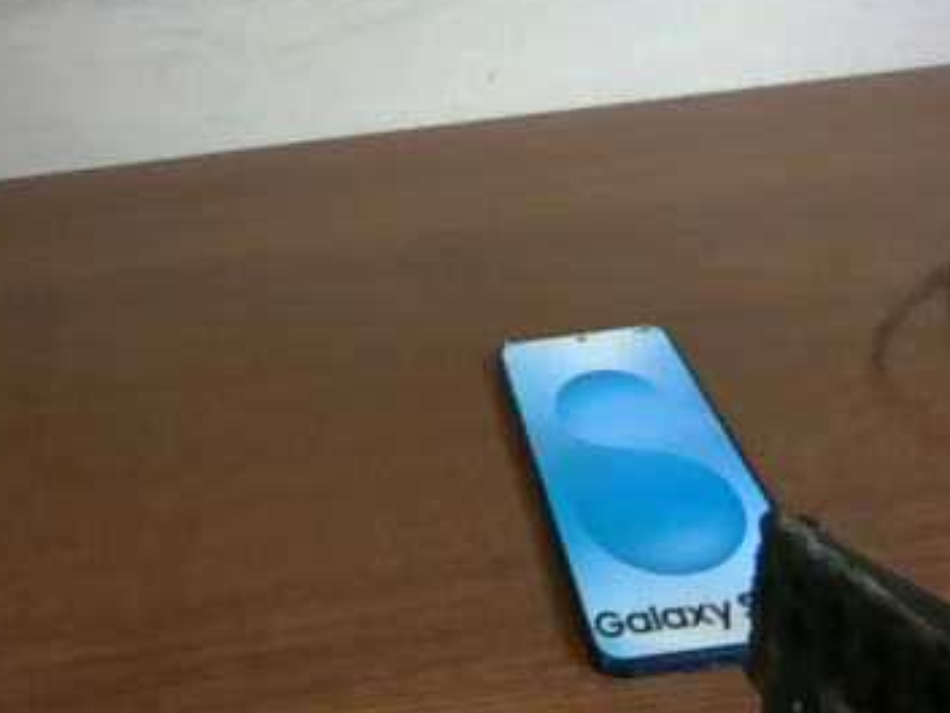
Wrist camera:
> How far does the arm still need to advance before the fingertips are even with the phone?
roughly 0.175 metres
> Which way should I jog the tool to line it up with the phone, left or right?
right
